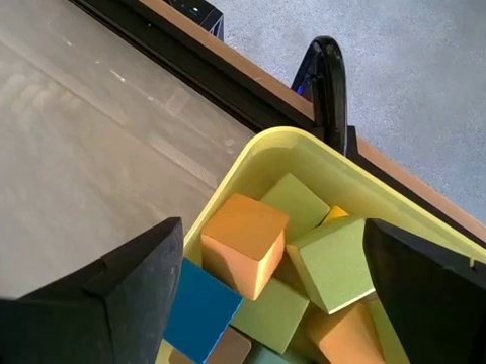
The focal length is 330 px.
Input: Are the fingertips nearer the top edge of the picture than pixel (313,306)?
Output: Yes.
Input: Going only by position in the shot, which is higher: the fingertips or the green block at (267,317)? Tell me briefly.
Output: The fingertips are higher in the shot.
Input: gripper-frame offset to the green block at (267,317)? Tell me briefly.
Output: Shift 0.3 cm right, 5.6 cm down and 2.5 cm forward.
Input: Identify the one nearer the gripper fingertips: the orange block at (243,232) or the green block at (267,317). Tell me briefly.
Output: The orange block.
